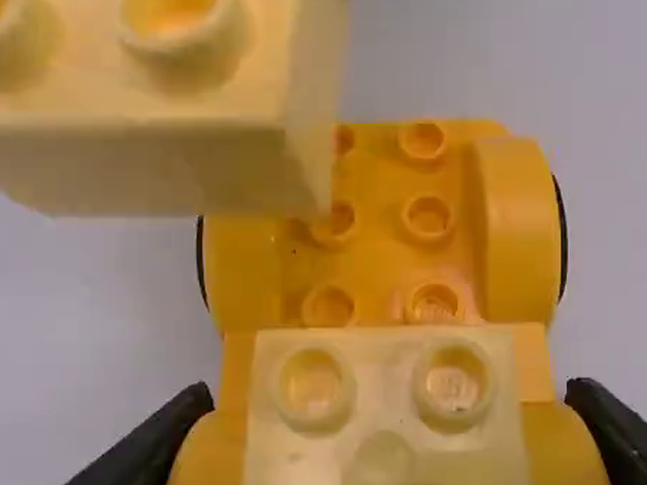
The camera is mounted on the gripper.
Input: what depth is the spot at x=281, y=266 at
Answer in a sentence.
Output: I'd say 9.1 centimetres.
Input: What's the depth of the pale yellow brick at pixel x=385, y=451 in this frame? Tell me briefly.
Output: 6.4 centimetres.
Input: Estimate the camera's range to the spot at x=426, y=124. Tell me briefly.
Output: Estimated at 9.9 centimetres.
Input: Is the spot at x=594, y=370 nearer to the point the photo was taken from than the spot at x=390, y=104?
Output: yes
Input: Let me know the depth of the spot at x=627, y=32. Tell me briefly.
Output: 13.4 centimetres from the camera.
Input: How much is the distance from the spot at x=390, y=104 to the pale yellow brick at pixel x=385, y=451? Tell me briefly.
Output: About 9.3 centimetres.
